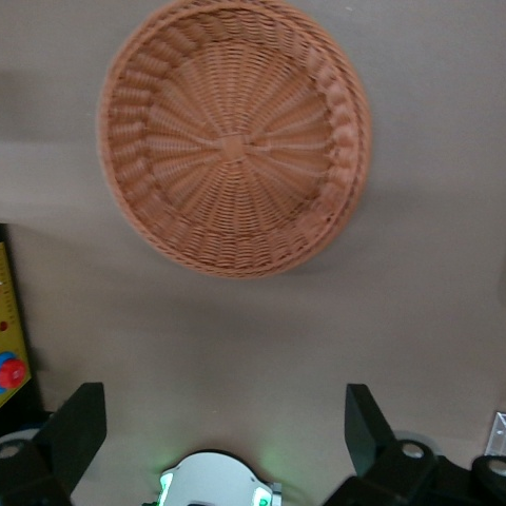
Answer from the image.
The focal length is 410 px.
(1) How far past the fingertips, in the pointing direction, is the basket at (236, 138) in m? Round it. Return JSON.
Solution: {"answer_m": 0.33}
